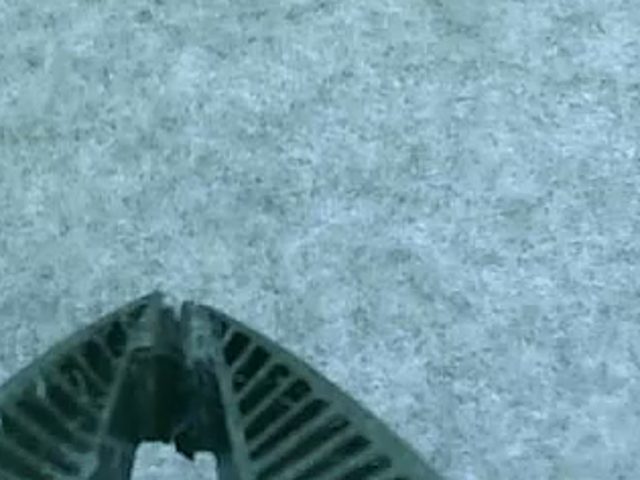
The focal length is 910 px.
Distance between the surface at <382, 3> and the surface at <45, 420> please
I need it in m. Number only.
0.130

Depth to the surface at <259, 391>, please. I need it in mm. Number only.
108

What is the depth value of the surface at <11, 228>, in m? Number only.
0.173

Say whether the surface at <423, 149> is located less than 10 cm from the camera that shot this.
No

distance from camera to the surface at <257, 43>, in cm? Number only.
19.2

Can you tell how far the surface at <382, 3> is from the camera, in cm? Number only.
19.8

